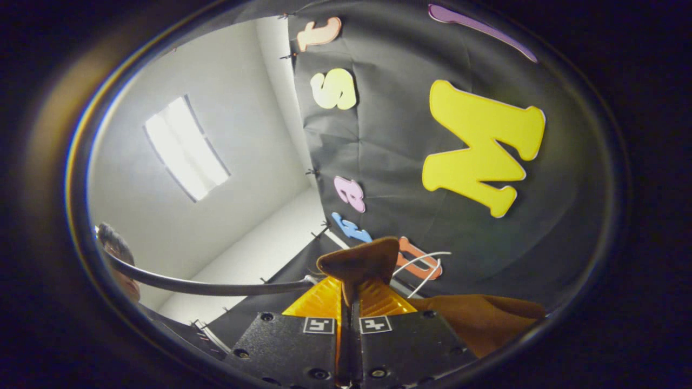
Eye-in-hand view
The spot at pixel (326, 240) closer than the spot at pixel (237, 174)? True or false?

true

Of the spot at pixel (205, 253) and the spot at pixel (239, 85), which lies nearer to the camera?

the spot at pixel (239, 85)

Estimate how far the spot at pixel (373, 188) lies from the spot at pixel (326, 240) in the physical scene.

approximately 84 cm

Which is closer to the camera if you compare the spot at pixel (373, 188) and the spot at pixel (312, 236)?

the spot at pixel (373, 188)

